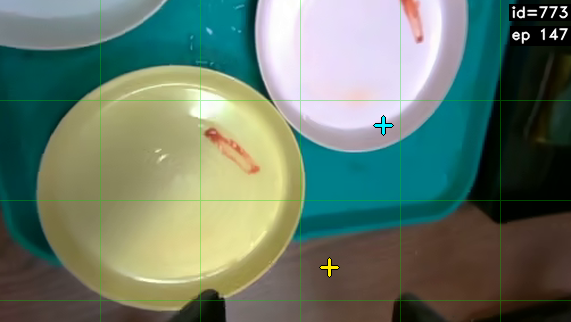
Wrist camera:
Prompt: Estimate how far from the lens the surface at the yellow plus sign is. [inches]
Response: 14.8

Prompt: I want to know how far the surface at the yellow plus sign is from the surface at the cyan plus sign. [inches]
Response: 6.1

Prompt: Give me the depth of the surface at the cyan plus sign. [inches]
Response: 13.2

